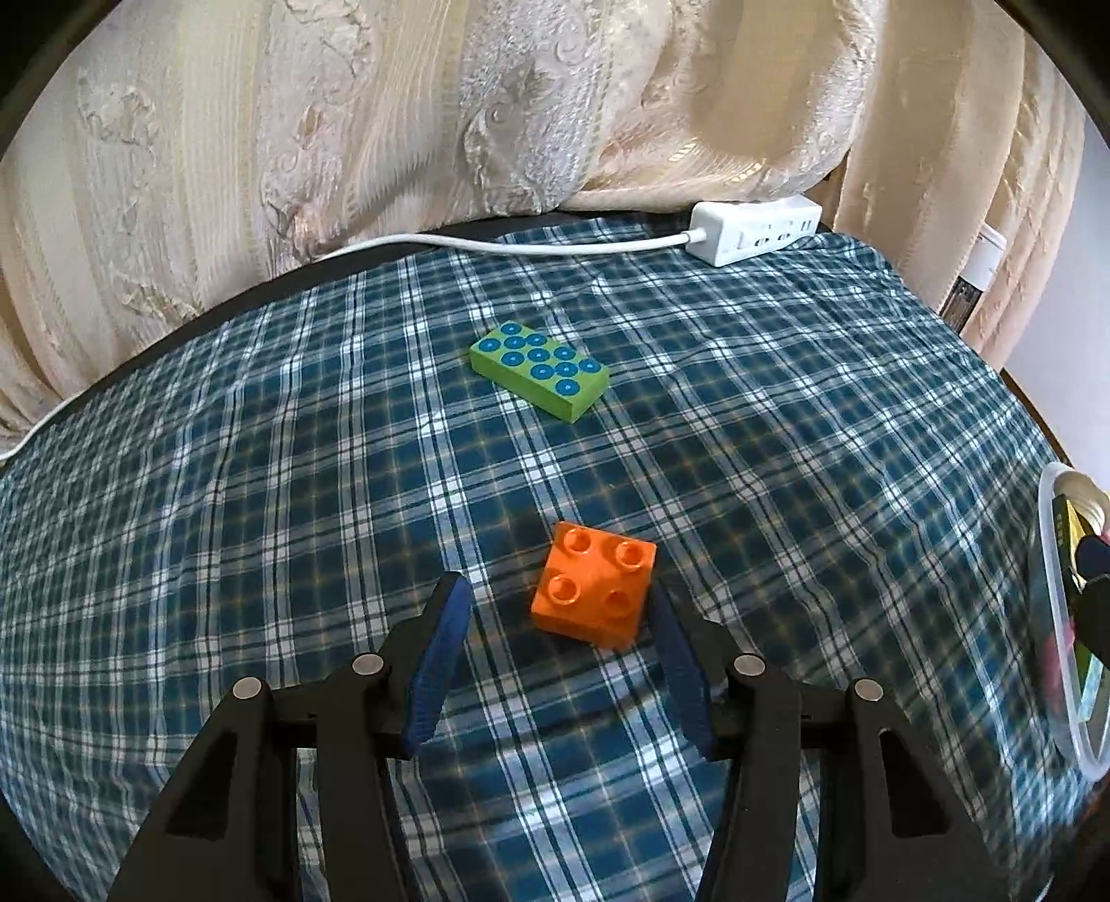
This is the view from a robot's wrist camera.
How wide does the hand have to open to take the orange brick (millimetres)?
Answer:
32
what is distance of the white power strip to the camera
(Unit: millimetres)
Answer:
270
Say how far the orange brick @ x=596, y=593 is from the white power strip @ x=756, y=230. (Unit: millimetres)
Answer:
306
